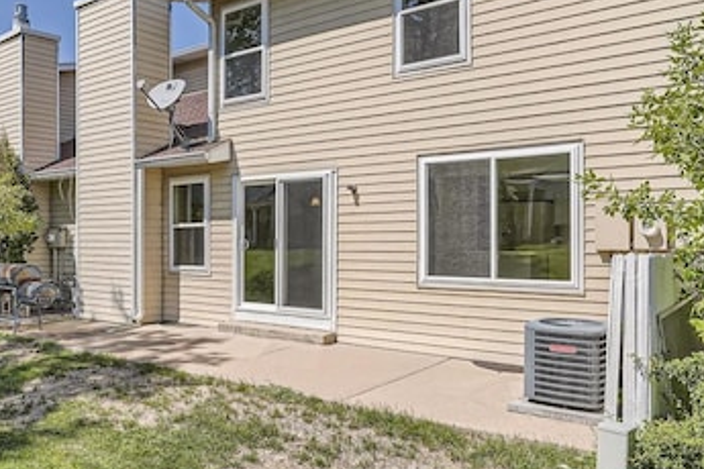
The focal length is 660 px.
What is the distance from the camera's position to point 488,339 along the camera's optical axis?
7531 millimetres

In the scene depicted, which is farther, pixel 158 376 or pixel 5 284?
pixel 5 284

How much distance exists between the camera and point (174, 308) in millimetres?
10378

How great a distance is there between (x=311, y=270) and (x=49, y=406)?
13.2ft

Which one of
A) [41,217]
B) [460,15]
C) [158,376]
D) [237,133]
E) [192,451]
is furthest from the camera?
[41,217]

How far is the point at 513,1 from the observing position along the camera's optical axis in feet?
24.7

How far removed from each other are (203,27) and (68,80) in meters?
5.44

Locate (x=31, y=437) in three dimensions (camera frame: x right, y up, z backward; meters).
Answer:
(-2.54, -1.61, -4.91)

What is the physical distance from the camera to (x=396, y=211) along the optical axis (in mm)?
8201

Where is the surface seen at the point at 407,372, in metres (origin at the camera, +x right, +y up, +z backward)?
(0.54, -1.43, -6.98)

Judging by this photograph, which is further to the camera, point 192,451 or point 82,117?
point 82,117

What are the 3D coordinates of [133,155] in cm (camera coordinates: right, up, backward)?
(-352, 127, -1027)

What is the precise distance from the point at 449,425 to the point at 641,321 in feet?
5.04

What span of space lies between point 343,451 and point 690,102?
3.32 m

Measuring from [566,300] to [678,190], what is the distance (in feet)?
4.75

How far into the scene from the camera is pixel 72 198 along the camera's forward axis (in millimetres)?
11875

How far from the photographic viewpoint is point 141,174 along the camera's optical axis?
33.7ft

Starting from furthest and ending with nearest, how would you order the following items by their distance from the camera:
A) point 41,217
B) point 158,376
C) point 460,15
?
point 41,217 > point 460,15 > point 158,376

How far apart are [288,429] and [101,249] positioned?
6.93 metres

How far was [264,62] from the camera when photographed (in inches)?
368

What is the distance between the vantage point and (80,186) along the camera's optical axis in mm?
11122

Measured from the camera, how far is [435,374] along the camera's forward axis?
22.6 ft
